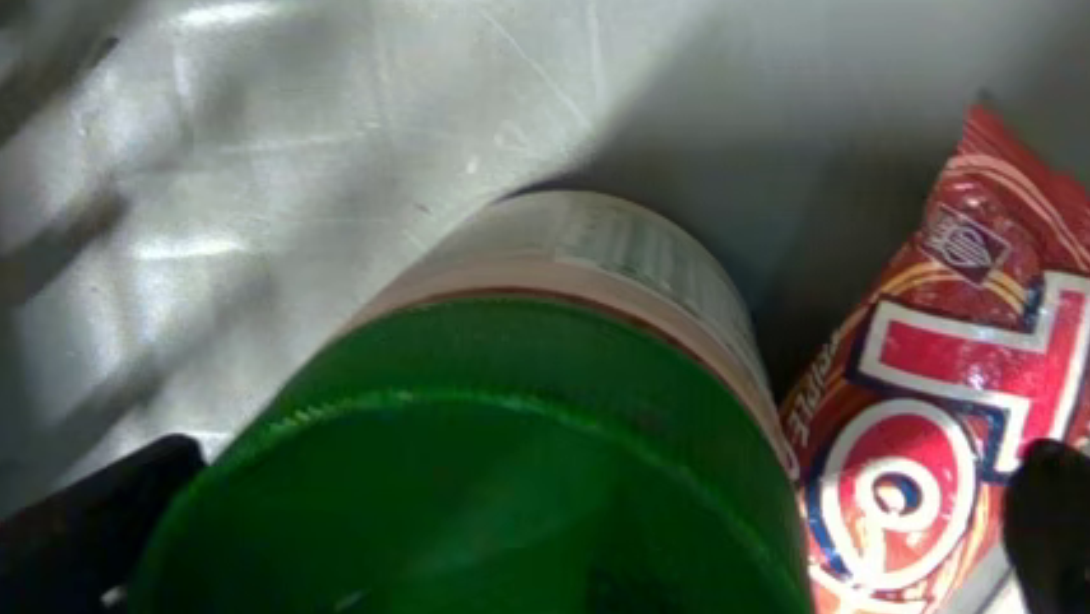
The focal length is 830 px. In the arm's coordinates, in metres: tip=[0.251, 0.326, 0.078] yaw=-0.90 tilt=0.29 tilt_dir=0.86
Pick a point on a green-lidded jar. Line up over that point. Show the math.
Green-lidded jar: at (495, 498)
Going straight down, the gripper lands at: (593, 484)
Gap right in the picture ≈ -0.007 m
Gap up in the picture ≈ 0.012 m
Picture right, in the arm's axes = (cos(yaw), sin(yaw)) = (cos(-0.90), sin(-0.90)) = (0.622, -0.783)
Picture up, in the arm's axes = (-sin(yaw), cos(yaw)) = (0.783, 0.622)
Move = gap right · picture right + gap up · picture up = -0.007 · (0.622, -0.783) + 0.012 · (0.783, 0.622) = (0.005, 0.013) m
Goal = tip + move = (0.251, 0.326) + (0.005, 0.013) = (0.256, 0.339) m
Length of the move = √(0.005² + 0.013²) = 0.014 m
Lined up before the move (within 0.02 m)? 0.014 < 0.02, so yes
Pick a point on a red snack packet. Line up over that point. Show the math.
Red snack packet: at (966, 370)
Going straight down, the gripper lands at: (593, 484)
Gap right in the picture ≈ 0.055 m
Gap up in the picture ≈ 0.001 m
Picture right, in the arm's axes = (cos(yaw), sin(yaw)) = (cos(-0.90), sin(-0.90)) = (0.622, -0.783)
Picture up, in the arm's axes = (-sin(yaw), cos(yaw)) = (0.783, 0.622)
Move = gap right · picture right + gap up · picture up = 0.055 · (0.622, -0.783) + 0.001 · (0.783, 0.622) = (0.035, -0.042) m
Goal = tip + move = (0.251, 0.326) + (0.035, -0.042) = (0.286, 0.284) m
Length of the move = √(0.035² + (-0.042)²) = 0.055 m
Lined up before the move (within 0.02 m)? 0.055 ≥ 0.02, so no
